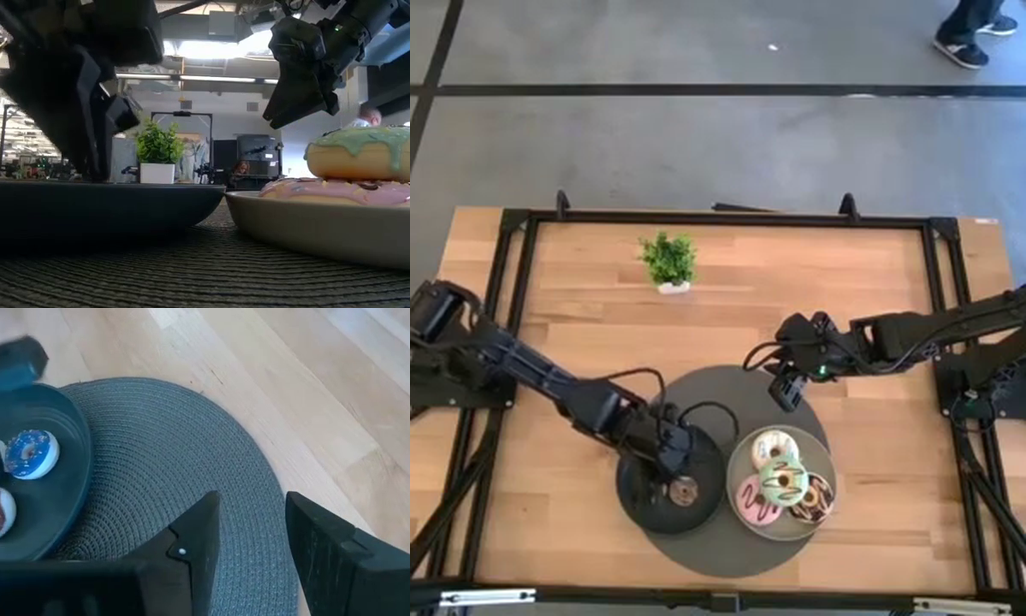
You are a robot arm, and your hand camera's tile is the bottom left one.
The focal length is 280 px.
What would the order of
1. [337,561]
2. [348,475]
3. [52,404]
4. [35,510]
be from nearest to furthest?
[337,561]
[348,475]
[35,510]
[52,404]

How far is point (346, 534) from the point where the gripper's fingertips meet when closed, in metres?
0.043

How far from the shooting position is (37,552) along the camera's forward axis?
0.248m

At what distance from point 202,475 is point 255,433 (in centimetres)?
5.9

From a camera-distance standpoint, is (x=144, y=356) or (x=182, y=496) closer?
(x=182, y=496)

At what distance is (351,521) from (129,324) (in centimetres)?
31.6

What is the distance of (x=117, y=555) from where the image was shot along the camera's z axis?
0.240m

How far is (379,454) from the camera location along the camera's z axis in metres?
0.208

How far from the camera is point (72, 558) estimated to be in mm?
250

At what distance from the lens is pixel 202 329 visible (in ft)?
0.987

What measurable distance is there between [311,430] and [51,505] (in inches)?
9.61

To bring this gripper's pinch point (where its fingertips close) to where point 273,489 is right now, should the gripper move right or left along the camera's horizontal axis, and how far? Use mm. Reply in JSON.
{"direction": "right", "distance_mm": 36}

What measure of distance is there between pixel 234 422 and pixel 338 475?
100 millimetres

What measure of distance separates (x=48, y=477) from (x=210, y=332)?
219mm

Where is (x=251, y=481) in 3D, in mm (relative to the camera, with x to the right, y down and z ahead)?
(39, 16, 229)

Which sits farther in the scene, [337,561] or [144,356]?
[144,356]

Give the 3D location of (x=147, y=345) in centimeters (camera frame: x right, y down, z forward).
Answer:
(-6.3, -13.0, 31.5)

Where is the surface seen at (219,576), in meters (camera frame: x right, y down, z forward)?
(0.012, 0.088, 0.211)

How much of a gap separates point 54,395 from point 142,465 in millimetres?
118

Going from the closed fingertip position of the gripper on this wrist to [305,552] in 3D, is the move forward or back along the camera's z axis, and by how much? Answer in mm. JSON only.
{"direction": "back", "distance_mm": 25}

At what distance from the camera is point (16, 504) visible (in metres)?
0.280

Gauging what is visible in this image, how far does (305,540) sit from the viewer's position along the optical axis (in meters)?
0.083

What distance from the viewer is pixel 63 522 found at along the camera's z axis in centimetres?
25.5

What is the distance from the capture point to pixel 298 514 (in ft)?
0.287

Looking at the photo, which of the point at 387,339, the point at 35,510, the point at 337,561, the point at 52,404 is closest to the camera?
the point at 337,561

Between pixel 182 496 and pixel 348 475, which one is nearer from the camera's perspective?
pixel 348 475

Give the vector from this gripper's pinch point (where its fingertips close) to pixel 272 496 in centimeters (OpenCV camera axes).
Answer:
(3.4, 0.9, 11.2)
